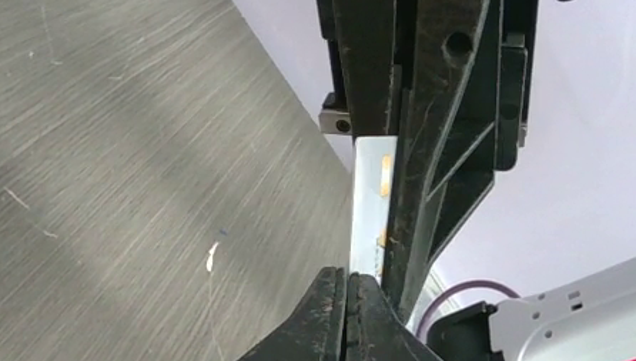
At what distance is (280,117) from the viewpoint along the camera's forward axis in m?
0.638

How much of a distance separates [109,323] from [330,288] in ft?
0.876

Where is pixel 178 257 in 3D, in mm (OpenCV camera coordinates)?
(-95, 53, 429)

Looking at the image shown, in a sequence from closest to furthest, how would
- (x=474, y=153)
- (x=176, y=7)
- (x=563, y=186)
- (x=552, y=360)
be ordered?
(x=474, y=153), (x=552, y=360), (x=176, y=7), (x=563, y=186)

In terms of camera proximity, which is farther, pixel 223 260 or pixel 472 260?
pixel 472 260

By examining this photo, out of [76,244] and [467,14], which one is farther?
[76,244]

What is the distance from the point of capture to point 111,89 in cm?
44.7

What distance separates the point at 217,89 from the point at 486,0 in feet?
1.358

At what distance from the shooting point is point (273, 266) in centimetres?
51.5

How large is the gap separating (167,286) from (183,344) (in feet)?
0.129

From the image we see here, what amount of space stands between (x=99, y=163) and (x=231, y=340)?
0.150 m

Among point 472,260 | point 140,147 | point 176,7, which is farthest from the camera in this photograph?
point 472,260

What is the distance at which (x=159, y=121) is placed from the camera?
0.473 m

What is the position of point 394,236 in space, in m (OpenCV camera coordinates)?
(0.022, 0.016, 0.173)

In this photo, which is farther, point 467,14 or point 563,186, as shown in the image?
point 563,186

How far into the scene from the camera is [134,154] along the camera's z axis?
17.17 inches

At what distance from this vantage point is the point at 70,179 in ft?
1.247

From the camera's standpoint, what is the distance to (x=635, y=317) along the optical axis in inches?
15.01

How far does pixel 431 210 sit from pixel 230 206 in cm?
33.0

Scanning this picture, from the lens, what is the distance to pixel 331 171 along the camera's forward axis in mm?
685

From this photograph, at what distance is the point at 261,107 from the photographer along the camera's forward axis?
0.615 m

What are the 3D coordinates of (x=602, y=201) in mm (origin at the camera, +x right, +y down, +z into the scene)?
(332, 25, 699)

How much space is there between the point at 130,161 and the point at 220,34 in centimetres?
22.1
